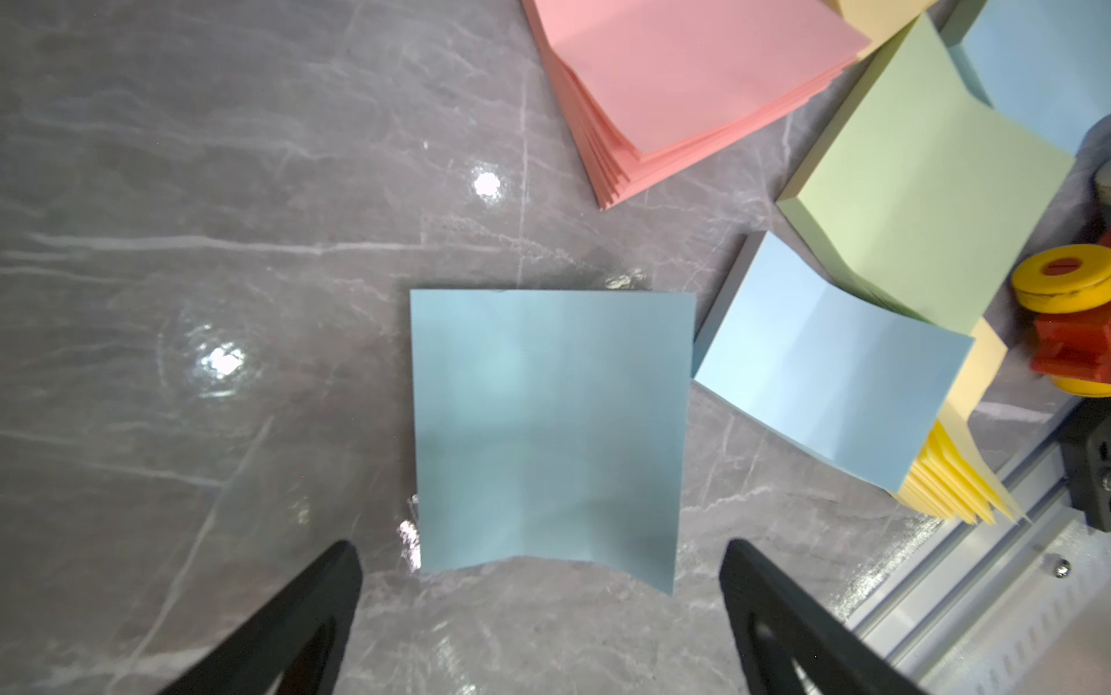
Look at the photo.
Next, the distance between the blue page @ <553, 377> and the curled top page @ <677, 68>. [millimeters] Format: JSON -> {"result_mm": 84}
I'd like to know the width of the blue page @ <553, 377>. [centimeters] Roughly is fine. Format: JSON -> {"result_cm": 8}
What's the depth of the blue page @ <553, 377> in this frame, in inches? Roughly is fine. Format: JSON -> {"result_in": 4}
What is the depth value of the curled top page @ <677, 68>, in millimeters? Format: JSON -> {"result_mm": 102}
